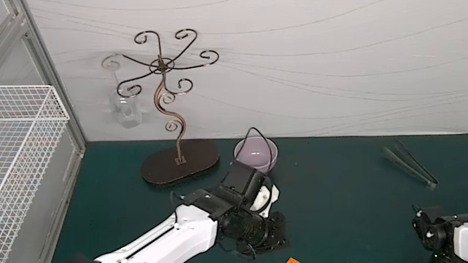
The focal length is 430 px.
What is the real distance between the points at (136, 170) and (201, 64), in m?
0.382
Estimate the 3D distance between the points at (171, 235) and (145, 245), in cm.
4.0
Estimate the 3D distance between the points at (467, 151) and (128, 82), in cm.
93.1
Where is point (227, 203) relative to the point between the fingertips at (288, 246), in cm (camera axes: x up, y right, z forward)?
9.8, -10.5, -19.7
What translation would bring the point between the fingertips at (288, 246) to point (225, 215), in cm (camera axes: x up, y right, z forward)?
8.1, -10.4, -22.8
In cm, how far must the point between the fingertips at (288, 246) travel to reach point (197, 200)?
28.1
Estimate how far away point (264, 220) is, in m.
0.793
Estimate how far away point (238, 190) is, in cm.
70.1
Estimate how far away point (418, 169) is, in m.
1.163
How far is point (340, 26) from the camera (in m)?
1.001
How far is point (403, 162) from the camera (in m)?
1.173
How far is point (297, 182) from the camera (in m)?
1.184
